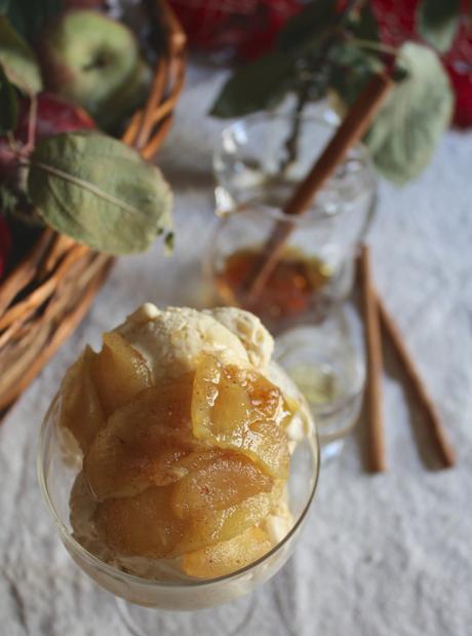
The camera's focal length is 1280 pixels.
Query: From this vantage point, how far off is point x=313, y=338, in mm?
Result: That's 606 millimetres.
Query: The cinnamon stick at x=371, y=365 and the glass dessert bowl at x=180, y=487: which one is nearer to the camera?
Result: I'd say the glass dessert bowl.
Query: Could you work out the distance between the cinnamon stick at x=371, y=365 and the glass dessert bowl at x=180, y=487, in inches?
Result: Roughly 7.2 inches in a straight line.
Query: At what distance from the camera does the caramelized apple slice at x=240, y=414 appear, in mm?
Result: Around 443 millimetres.
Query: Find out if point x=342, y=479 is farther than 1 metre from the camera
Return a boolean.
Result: false
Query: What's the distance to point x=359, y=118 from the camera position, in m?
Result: Its depth is about 0.579 metres.
